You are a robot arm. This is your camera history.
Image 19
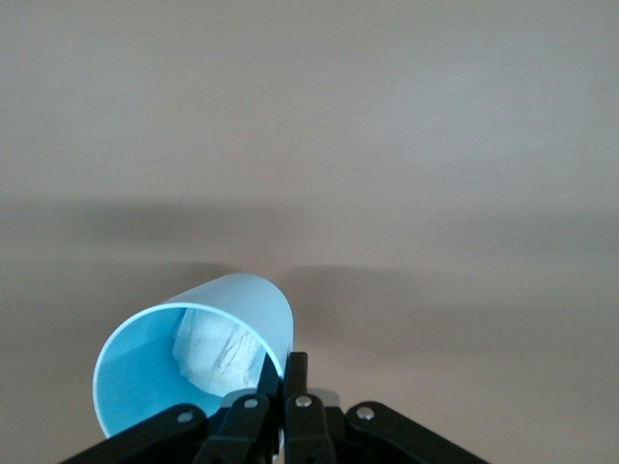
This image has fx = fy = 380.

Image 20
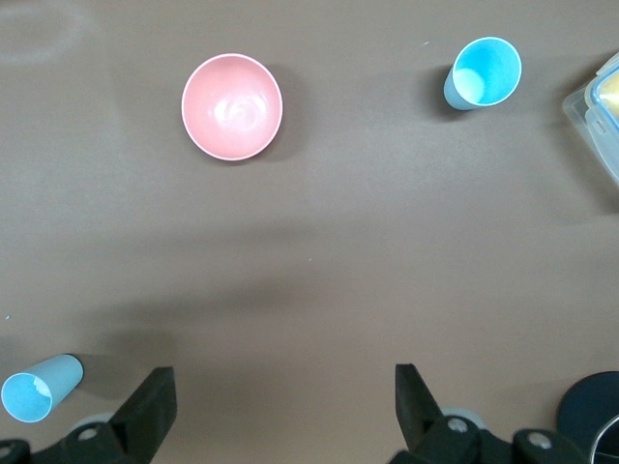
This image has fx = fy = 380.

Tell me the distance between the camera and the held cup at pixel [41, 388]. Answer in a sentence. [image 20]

The held cup at pixel [41, 388] sits 57.2 cm from the camera.

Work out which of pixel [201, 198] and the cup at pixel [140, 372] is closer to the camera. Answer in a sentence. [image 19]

Of the two, pixel [201, 198] and the cup at pixel [140, 372], the one nearest the camera is the cup at pixel [140, 372].

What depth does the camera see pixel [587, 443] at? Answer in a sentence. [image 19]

From the look of it, pixel [587, 443] is 29.6 cm from the camera.

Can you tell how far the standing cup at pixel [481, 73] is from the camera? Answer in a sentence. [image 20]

The depth of the standing cup at pixel [481, 73] is 48.5 cm.

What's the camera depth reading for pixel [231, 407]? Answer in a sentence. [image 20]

The range from the camera to pixel [231, 407] is 59.7 cm.

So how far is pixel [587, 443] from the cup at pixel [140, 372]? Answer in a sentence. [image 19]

The Euclidean distance from pixel [587, 443] to the cup at pixel [140, 372] measures 34.0 cm.

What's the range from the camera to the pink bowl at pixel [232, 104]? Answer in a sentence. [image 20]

The distance between the lens and the pink bowl at pixel [232, 104] is 51.3 cm.

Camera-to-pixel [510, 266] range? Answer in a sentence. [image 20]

Pixel [510, 266] has a depth from the camera of 52.6 cm.

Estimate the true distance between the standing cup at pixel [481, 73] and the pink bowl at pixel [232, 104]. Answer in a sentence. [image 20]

The standing cup at pixel [481, 73] and the pink bowl at pixel [232, 104] sit about 33.4 cm from each other.

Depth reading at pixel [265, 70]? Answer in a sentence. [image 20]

The estimated depth of pixel [265, 70] from the camera is 47.1 cm.

